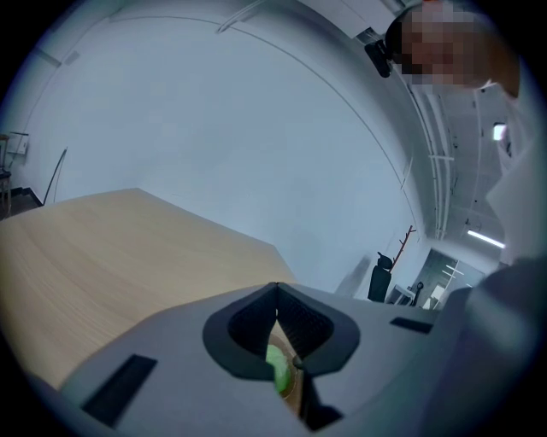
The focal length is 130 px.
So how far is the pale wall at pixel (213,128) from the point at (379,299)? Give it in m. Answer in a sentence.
I'd say 2.16 m.
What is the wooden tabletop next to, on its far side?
The wooden tabletop is next to a large pale wall.
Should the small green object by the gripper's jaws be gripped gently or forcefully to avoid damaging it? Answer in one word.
Gently
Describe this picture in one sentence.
A fisheye view from a gripper shows its dark jaws near a green object, with a light wooden tabletop, a large pale wall, and a person with a blurred face at the upper right.
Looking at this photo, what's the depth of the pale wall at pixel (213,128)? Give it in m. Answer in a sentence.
Its depth is about 0.61 m.
